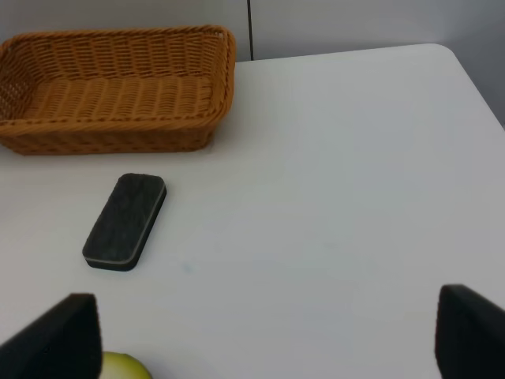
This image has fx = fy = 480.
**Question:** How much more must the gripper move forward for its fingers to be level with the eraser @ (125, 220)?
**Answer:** 0.328 m

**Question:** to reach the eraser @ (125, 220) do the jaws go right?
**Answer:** no

